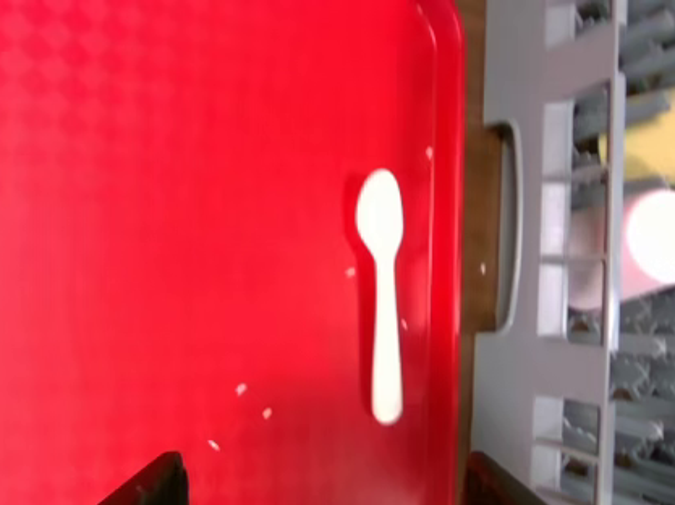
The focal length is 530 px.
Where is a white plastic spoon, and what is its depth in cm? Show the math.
Position in the image: (381, 212)
Endpoints: (379, 170), (379, 421)
Size in the image = 421 - 170 = 251 px
Physical size ≈ 15.8 cm
Depth = focal length × physical size / size in the image = 530 × 15.8 / 251 = 33.4 cm
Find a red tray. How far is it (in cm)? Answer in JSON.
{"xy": [154, 135], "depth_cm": 28.2}
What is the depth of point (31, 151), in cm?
25.8
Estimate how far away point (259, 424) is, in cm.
30.7
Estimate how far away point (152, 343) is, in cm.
28.1
